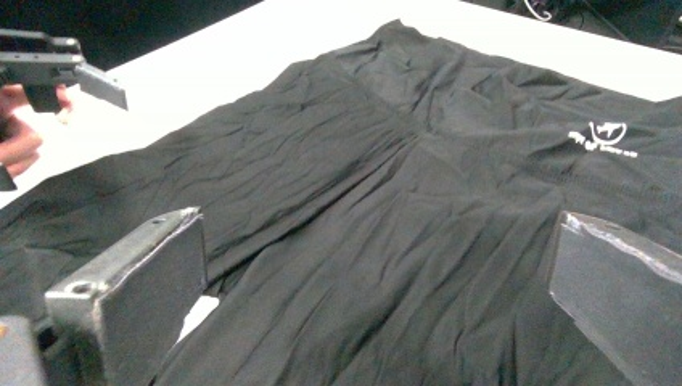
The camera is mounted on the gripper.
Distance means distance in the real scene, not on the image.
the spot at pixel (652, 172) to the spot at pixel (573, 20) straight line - 1.67 m.
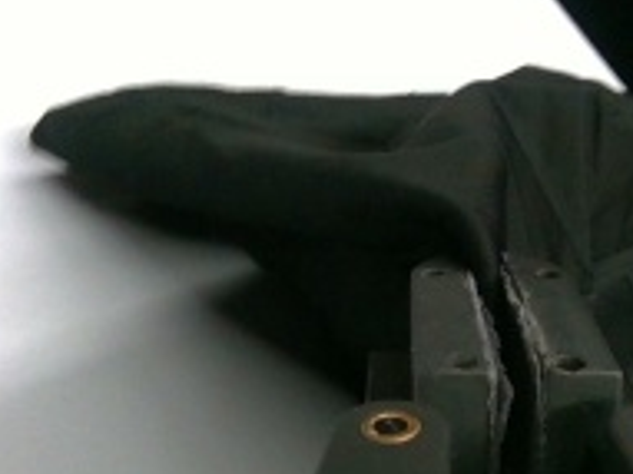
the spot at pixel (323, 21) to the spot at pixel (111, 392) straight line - 0.18 m.
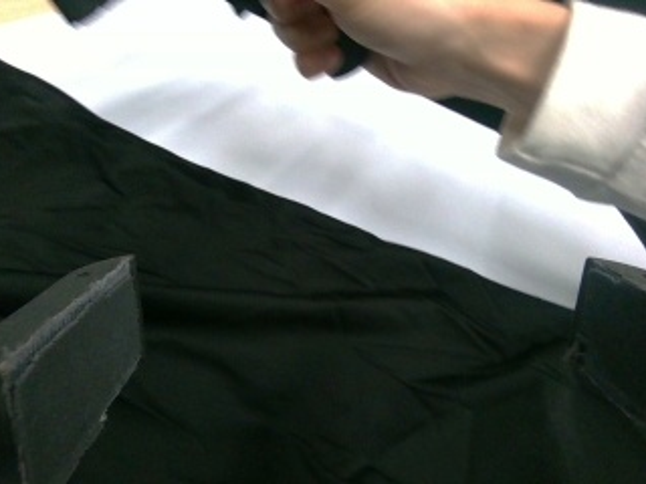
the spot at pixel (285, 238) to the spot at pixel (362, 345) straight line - 0.07 m.
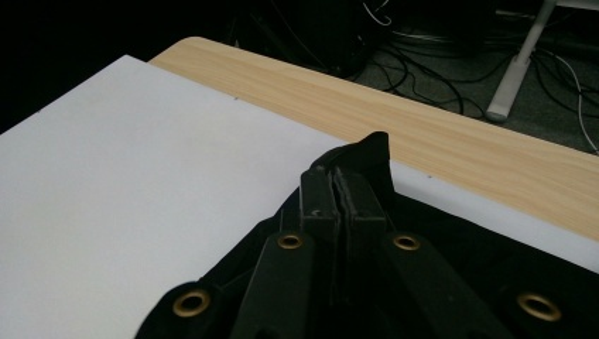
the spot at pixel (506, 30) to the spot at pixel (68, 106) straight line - 1.73 m.
